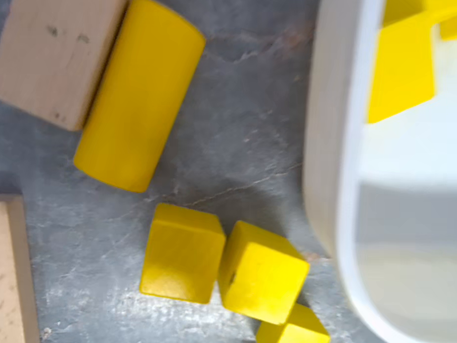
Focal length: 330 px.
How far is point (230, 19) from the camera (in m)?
0.14
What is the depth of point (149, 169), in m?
0.13
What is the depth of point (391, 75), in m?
0.12
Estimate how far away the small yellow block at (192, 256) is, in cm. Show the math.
Physical size ≈ 2.9 cm
Edges: (146, 246), (219, 263)
Size in pixels = √((219 - 146)² + (263 - 246)²) = 75 px
Depth = focal length × physical size / size in pixels = 330 × 2.9 / 75 = 12.8 cm
